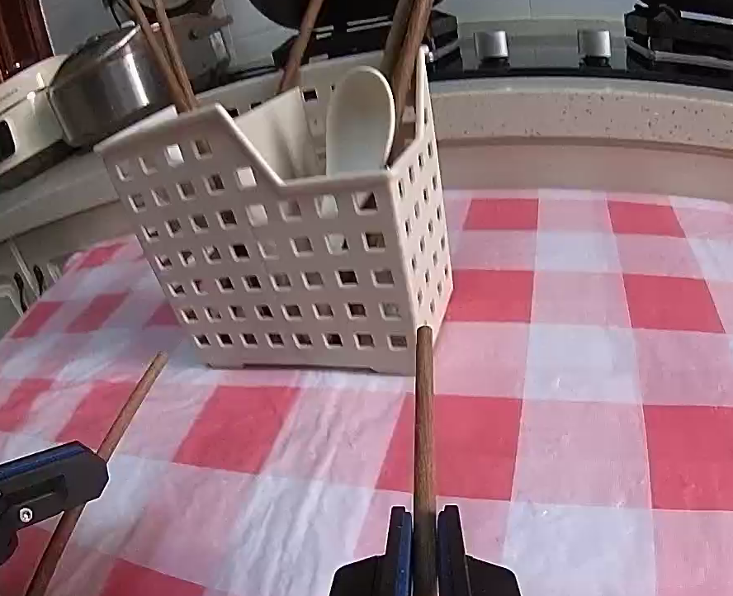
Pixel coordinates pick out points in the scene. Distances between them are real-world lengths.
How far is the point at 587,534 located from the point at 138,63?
0.871 meters

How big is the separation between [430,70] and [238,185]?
399 mm

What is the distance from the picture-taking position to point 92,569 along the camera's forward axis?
0.192 m

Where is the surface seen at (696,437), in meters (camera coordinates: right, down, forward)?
(0.143, 0.055, 0.182)

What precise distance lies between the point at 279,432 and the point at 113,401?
137 mm

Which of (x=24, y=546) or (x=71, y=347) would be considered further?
(x=71, y=347)

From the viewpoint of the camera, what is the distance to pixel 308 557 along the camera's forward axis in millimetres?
178

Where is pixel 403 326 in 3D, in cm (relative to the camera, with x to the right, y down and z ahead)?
(1.7, 1.3, 23.5)

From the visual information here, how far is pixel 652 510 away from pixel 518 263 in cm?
19.6

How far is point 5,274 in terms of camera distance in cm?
73.1

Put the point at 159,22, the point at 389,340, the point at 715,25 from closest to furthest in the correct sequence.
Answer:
the point at 389,340, the point at 159,22, the point at 715,25

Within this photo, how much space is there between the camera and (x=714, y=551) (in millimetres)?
137

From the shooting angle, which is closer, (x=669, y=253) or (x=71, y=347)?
(x=669, y=253)

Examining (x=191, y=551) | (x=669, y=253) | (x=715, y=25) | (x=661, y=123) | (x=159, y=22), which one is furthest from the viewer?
(x=715, y=25)

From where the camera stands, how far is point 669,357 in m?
0.225

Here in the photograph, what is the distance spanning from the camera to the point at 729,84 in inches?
14.77

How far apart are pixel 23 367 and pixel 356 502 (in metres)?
0.361

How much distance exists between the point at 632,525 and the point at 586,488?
0.082 feet

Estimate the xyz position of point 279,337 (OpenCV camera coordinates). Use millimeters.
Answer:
(-46, 20, 269)

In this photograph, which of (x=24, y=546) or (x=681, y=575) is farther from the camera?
(x=24, y=546)

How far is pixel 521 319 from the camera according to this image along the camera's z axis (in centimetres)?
27.6

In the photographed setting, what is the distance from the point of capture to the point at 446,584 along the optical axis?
8.5 cm

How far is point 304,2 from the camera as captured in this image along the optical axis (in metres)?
0.577
